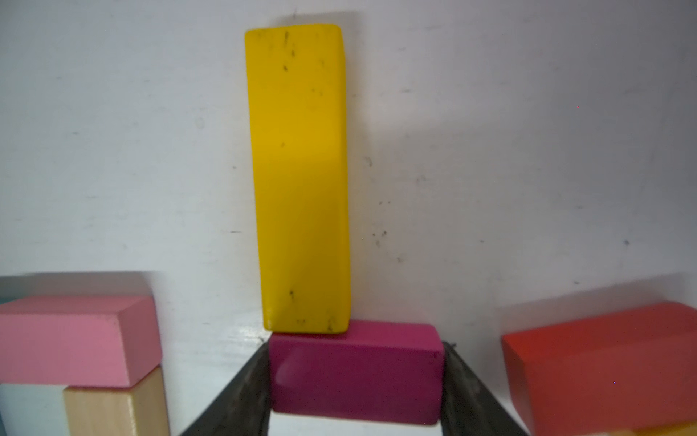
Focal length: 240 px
Q1. How far should the hand move laterally to line up with the red block at [603, 362]?
A1. 7.6cm to the right

Q2. Estimate how far from the lens the magenta block at [356, 371] is.
A2. 8.2cm

Q3. Depth to the red block at [603, 362], please.
A3. 7.7cm

